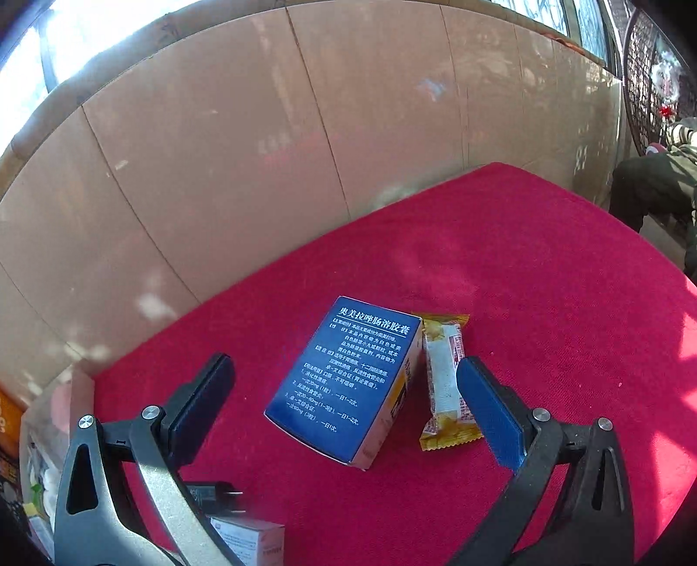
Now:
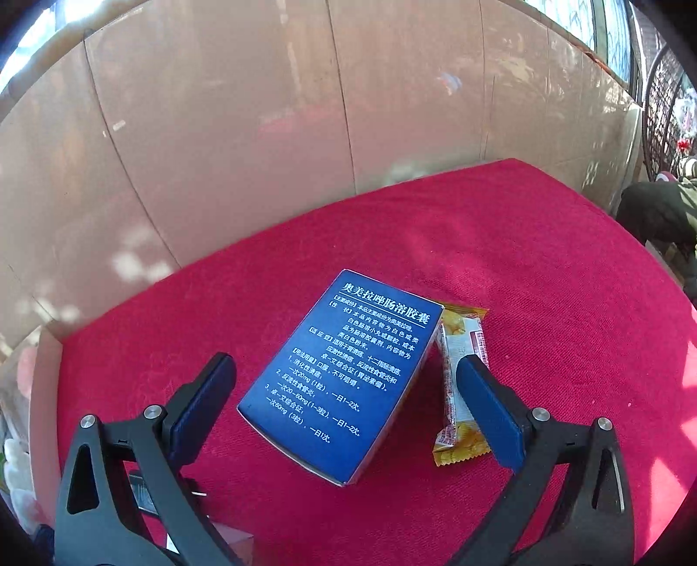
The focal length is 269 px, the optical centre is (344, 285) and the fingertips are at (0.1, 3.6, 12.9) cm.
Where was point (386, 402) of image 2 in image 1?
[377, 397]
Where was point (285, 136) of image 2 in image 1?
[278, 168]
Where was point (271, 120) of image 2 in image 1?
[263, 153]
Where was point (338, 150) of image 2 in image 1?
[329, 179]
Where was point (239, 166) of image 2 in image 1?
[240, 200]
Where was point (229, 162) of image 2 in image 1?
[230, 197]
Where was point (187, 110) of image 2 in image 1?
[186, 154]
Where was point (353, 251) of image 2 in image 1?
[350, 276]
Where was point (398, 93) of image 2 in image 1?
[381, 112]
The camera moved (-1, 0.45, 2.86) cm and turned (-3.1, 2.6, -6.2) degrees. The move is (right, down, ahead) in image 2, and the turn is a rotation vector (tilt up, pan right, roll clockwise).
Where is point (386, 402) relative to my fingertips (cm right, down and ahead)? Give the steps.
Same point in image 1: (377, 397)
Lens distortion: small
Without the rotation = (377, 397) rotated by (3.1, -2.6, 6.2) degrees = (353, 382)
Disparity in x = 353 - 386 = -33 px
Pixels from centre = 353 - 344 = 9 px
Depth = (focal length × move right - pixels from centre × move ahead) / disparity = (269 × (-1) - 9 × 2.86) / (-33) = (-269 - 25.74) / (-33) = -294.74 / (-33) = 8.9 cm
Right of the camera ≈ 1.5 cm
Down from the camera ≈ 4.2 cm
Offset = (right, down, depth) - fingertips = (1.5, 4.2, 8.9) - (0.1, 3.6, 12.9) = (1.4, 0.6, -4.0) cm
Between the fingers? maybe
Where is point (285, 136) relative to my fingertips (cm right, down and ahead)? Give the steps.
Same point in image 1: (278, 168)
Lens distortion: too large to triangulate
Depth by eye ≈ 19.7 cm
Right of the camera ≈ -5.0 cm
Down from the camera ≈ -12.5 cm
Offset = (right, down, depth) - fingertips = (-5.0, -12.5, 19.7) - (0.1, 3.6, 12.9) = (-5.1, -16.1, 6.8) cm
Between the fingers? no
